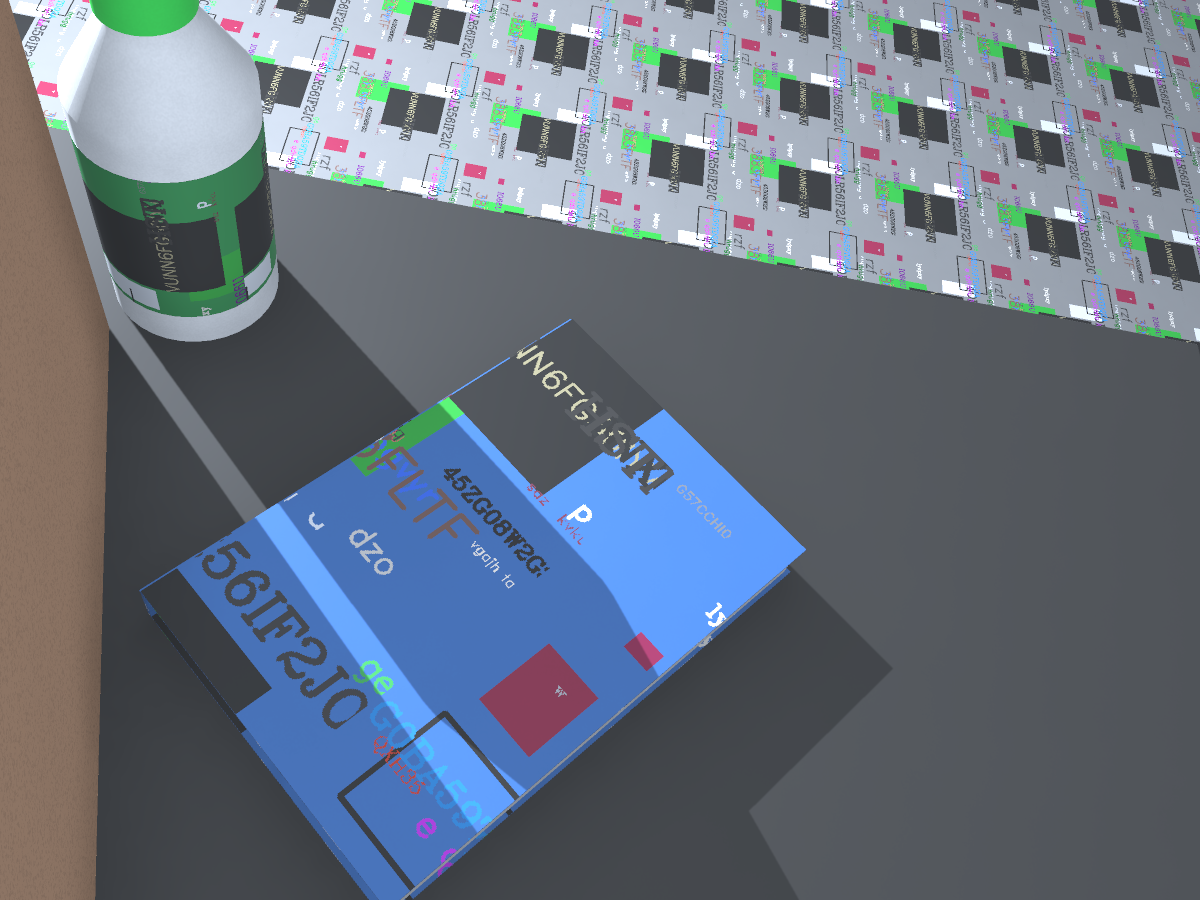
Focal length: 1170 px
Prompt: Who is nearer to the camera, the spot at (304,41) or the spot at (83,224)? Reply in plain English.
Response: The spot at (83,224) is nearer the lens.

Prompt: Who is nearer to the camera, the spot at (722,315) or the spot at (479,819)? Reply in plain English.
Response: The spot at (479,819) is nearer the lens.

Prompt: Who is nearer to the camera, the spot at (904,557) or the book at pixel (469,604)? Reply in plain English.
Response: The book at pixel (469,604) is nearer the lens.

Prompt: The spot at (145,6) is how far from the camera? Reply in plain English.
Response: 32.6 cm, roughly.

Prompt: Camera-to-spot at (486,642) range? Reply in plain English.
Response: Approximately 37.1 cm.

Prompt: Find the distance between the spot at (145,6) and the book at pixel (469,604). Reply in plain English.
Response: roughly 20.0 cm

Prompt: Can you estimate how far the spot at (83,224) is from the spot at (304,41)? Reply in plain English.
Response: Approximately 122.0 cm.

